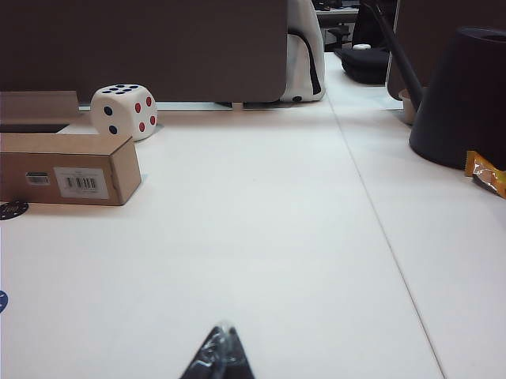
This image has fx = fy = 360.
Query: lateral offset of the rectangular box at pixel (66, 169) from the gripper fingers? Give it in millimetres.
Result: Left 220mm
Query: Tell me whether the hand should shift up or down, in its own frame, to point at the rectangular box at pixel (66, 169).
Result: Down
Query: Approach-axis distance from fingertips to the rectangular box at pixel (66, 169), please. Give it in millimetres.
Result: 304mm
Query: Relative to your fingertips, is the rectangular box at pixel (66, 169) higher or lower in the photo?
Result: Higher
